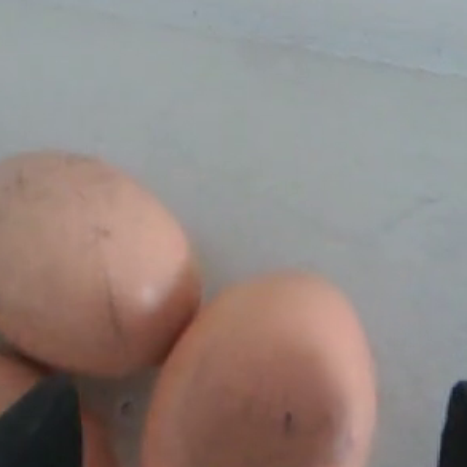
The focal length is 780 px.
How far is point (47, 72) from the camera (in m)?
0.220
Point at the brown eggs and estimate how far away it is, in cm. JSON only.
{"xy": [260, 426], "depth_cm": 13.2}
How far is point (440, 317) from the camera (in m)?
0.177
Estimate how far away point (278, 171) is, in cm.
19.7
